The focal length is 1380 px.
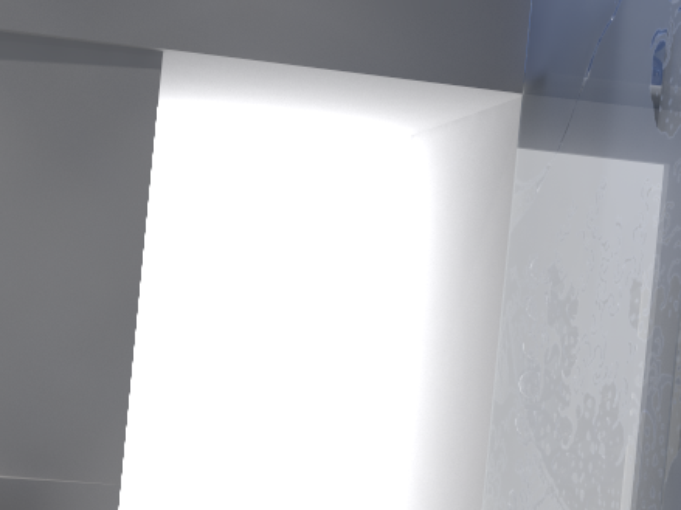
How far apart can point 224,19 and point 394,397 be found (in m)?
1.62

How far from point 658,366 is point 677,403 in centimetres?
15

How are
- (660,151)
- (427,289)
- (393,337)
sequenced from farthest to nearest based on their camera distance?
1. (393,337)
2. (427,289)
3. (660,151)

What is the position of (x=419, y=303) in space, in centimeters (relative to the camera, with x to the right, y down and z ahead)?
(25, 15, 443)

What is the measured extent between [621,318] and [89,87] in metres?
1.42

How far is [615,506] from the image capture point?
285cm

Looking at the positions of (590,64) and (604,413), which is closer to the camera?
(604,413)

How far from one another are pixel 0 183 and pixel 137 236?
36 cm

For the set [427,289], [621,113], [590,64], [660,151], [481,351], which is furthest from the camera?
[427,289]

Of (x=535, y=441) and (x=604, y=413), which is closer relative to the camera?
(x=604, y=413)

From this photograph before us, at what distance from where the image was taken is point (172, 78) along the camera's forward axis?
3.89m

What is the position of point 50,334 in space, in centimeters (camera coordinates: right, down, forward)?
(-72, 20, 338)

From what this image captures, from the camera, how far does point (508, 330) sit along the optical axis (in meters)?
3.56

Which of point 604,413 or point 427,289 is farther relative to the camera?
point 427,289

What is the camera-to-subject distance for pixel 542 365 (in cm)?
331

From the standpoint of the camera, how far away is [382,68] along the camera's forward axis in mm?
3572

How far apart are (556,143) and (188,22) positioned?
0.95 m

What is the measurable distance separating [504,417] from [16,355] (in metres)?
1.24

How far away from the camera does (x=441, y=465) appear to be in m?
4.04

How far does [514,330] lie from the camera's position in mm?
3517

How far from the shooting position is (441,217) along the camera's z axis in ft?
14.1

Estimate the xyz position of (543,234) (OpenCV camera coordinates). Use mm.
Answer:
(487, -48, 3393)

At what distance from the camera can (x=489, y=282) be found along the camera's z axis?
3.80 meters
